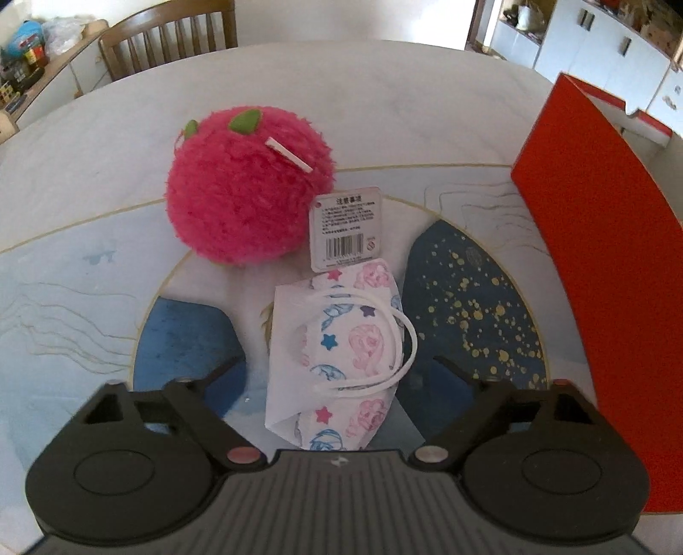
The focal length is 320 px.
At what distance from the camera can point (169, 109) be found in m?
0.275

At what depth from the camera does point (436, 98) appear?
28.8 centimetres

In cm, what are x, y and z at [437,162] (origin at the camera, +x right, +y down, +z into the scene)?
(8.0, -10.0, 23.8)

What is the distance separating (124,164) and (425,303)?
0.286m

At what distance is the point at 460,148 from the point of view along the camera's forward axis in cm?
24.9

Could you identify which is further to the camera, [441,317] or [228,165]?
[441,317]

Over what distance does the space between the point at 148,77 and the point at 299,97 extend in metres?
0.259

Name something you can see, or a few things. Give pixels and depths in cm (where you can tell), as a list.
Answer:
- cluttered sideboard [25, 56]
- barcode tag [345, 228]: 17.2 cm
- pink fuzzy plush ball [247, 188]: 13.5 cm
- folded patterned face mask [341, 354]: 16.1 cm

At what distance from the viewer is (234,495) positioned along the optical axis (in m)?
0.046

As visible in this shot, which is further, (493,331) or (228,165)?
(493,331)

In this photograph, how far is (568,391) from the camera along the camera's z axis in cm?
7.5

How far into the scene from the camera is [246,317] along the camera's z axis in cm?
17.4

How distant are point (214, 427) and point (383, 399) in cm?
10.2

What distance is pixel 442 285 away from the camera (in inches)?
7.37

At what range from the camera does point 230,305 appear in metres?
0.177

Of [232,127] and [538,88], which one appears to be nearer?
[232,127]

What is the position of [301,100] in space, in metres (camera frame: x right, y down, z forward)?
(-0.036, -0.179, 0.274)

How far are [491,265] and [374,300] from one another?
0.286ft
